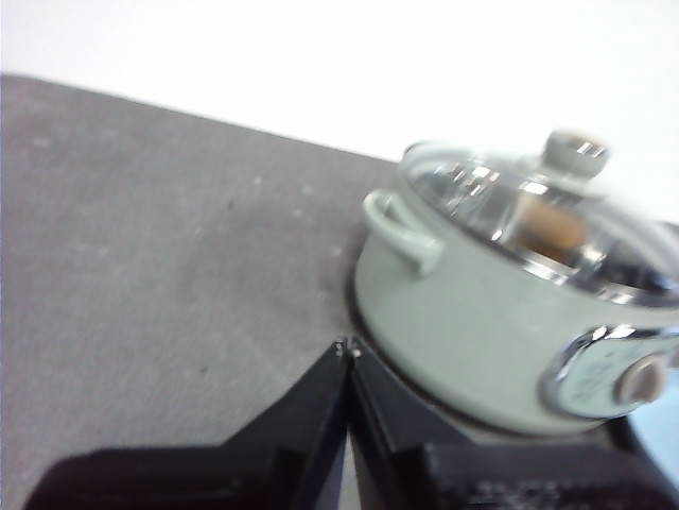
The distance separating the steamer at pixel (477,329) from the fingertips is 20 centimetres.
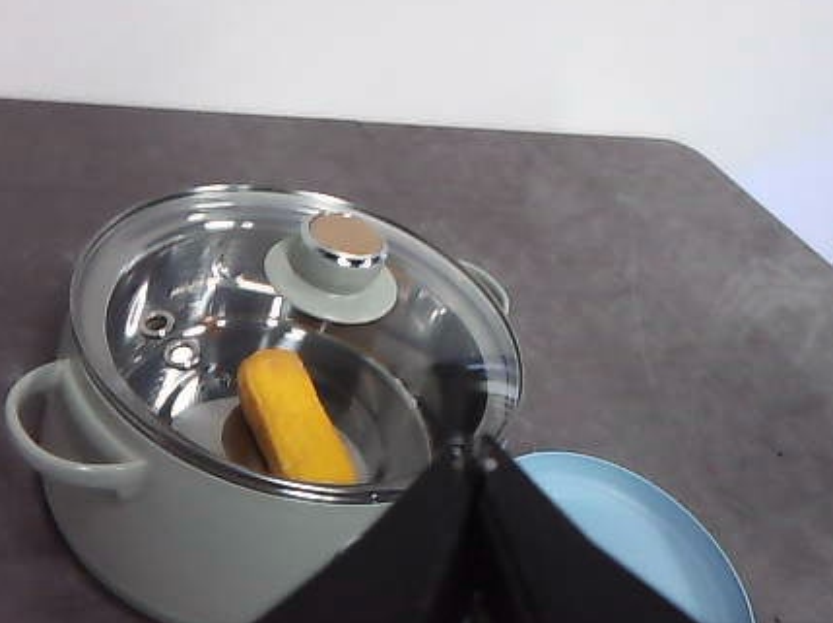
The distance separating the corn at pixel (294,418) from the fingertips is 37 centimetres.
